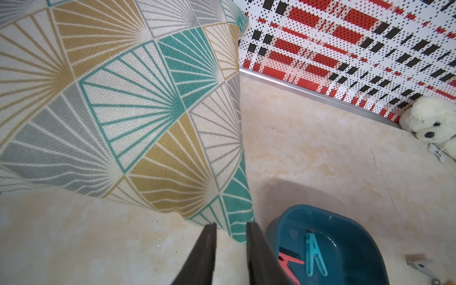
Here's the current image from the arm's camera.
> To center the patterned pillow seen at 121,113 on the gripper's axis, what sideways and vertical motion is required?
It's 8.7 cm left and 4.9 cm up in the gripper's frame.
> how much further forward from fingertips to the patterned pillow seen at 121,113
6.1 cm from the fingertips.
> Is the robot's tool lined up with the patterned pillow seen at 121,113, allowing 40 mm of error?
no
